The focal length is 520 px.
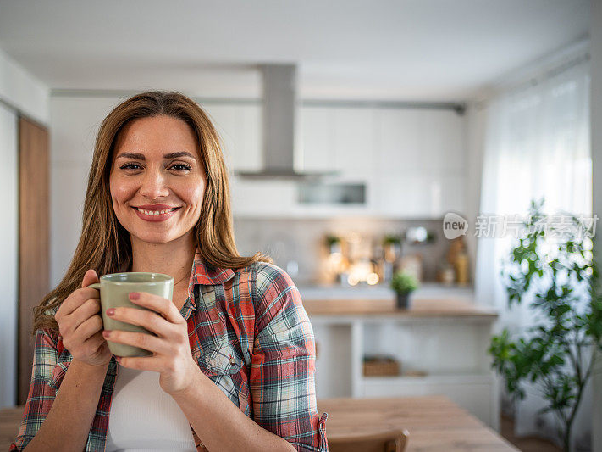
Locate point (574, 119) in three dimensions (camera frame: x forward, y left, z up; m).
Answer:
(3.36, -1.75, 0.68)

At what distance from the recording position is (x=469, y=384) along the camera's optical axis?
349 cm

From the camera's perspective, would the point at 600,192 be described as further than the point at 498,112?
No

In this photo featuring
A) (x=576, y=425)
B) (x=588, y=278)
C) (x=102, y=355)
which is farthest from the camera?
(x=576, y=425)

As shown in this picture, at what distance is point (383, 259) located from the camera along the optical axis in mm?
5351

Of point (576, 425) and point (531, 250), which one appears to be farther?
point (576, 425)

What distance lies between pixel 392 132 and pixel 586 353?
2705 millimetres

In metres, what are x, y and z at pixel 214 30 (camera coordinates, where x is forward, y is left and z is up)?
(3.17, 0.53, 1.19)

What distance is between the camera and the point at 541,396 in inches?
141

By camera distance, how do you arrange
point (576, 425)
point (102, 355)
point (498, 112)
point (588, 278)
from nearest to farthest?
1. point (102, 355)
2. point (588, 278)
3. point (576, 425)
4. point (498, 112)

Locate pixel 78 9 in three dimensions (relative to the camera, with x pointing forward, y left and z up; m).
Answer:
(2.84, 1.22, 1.19)

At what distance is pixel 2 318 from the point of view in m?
3.58

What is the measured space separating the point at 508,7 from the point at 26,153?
11.6 feet

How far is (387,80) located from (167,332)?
4.09m

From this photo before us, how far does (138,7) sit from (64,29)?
67 centimetres

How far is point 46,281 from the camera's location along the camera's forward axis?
4544 millimetres

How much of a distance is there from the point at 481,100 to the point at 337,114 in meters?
1.34

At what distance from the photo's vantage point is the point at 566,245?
8.00ft

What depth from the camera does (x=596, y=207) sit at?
250 cm

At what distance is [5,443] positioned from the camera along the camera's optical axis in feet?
4.85

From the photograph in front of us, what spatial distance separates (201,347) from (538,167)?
3.45 meters

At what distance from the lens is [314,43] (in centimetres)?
342

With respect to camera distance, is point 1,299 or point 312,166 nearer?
point 1,299
